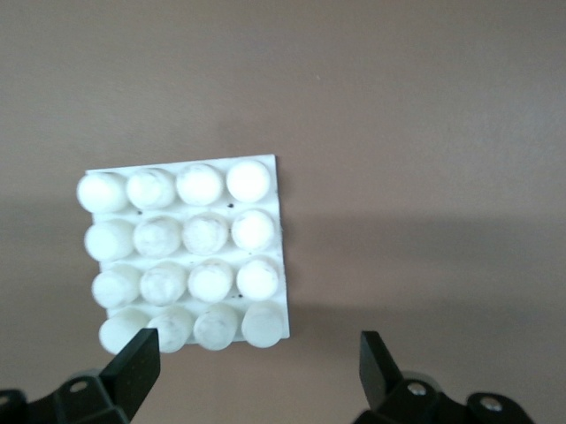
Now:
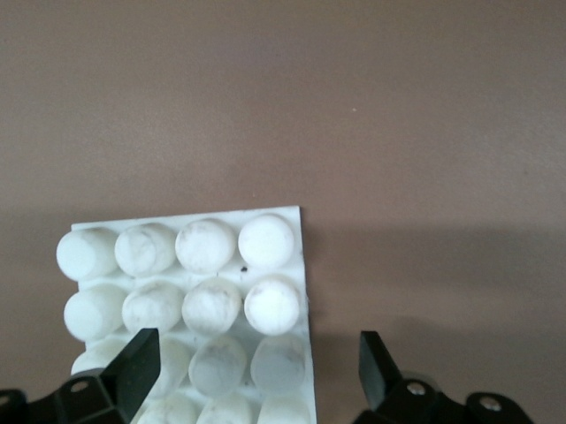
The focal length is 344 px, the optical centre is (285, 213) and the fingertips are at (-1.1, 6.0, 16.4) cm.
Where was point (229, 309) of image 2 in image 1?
[220, 233]
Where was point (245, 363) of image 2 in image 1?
[232, 278]
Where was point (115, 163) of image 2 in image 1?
[122, 120]
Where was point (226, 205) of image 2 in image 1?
[216, 154]
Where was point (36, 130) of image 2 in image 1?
[52, 90]
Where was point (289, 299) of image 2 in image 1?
[267, 224]
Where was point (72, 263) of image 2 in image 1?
[91, 199]
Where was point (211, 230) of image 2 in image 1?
[205, 171]
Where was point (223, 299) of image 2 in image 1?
[215, 225]
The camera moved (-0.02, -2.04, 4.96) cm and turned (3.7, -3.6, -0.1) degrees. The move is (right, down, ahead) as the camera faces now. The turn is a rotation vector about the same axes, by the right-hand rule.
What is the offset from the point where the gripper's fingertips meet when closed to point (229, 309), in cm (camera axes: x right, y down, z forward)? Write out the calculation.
Same point in image 1: (220, 233)
Lens distortion: small
With the camera's turn undone = (220, 233) rotated by (-3.7, 3.6, 0.1) degrees = (242, 255)
Shift in y = 255 - 309 = -54 px
Pixels from centre = 255 - 213 = 42 px
Depth = (focal length * move down - pixels from centre * move ahead) / shift = (344 * (-2.04) - 42 * 4.96) / (-54) = (-701.76 - 208.32) / (-54) = -910.08 / (-54) = 16.9 cm
Right of the camera = (x - centre x) * depth / focal length = (229 - 285) * 16.9 / 344 = -2.8 cm
Down from the camera = (y - centre y) * depth / focal length = (309 - 213) * 16.9 / 344 = 4.7 cm
Offset = (right, down, depth) - fingertips = (-2.8, 4.7, 16.9) - (-1.1, 6.0, 16.4) = (-1.7, -1.3, 0.5) cm
Between the fingers? maybe
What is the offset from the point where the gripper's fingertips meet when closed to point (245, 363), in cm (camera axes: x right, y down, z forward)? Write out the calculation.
Same point in image 1: (232, 278)
Lens distortion: small
With the camera's turn undone = (232, 278) rotated by (-3.7, 3.6, 0.1) degrees = (253, 301)
Shift in y = 301 - 363 = -62 px
Pixels from centre = 301 - 213 = 88 px
Depth = (focal length * move down - pixels from centre * move ahead) / shift = (344 * (-2.04) - 88 * 4.96) / (-62) = (-701.76 - 436.48) / (-62) = -1138.24 / (-62) = 18.4 cm
Right of the camera = (x - centre x) * depth / focal length = (245 - 285) * 18.4 / 344 = -2.1 cm
Down from the camera = (y - centre y) * depth / focal length = (363 - 213) * 18.4 / 344 = 8.0 cm
Offset = (right, down, depth) - fingertips = (-2.1, 8.0, 18.4) - (-1.1, 6.0, 16.4) = (-1.0, 2.0, 2.0) cm
Between the fingers? no
